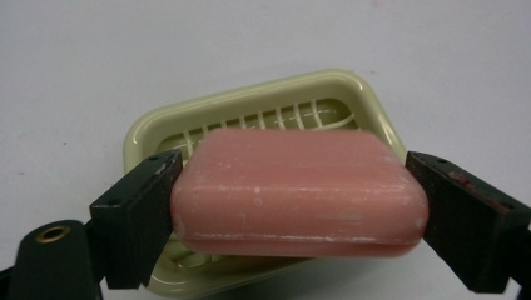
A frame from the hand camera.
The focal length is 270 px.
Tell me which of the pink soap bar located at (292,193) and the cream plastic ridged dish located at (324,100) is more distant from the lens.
Comparing the cream plastic ridged dish located at (324,100) and the pink soap bar located at (292,193), the more distant object is the cream plastic ridged dish.

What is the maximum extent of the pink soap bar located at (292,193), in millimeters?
The longest visible dimension of the pink soap bar located at (292,193) is 72 mm.

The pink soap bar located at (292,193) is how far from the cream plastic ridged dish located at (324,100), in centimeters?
The distance of the cream plastic ridged dish located at (324,100) from the pink soap bar located at (292,193) is about 8.4 cm.

